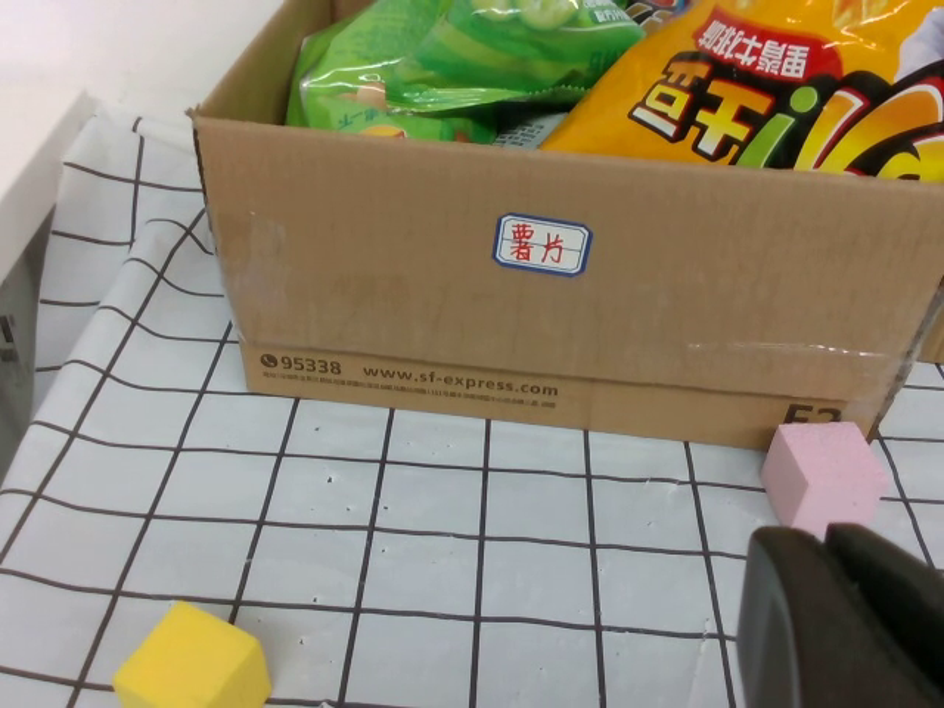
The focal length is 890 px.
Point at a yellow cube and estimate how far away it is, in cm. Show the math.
Position in the image: (192, 664)
Edge pixels: (130, 654), (264, 654)
Size in the image = 264 - 130 = 134 px
Physical size: about 4.1 cm
Depth = focal length * physical size / size in the image = 890 * 4.1 / 134 = 27.2 cm
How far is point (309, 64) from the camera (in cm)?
42.6
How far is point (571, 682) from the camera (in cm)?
31.6
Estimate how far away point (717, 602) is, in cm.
34.5
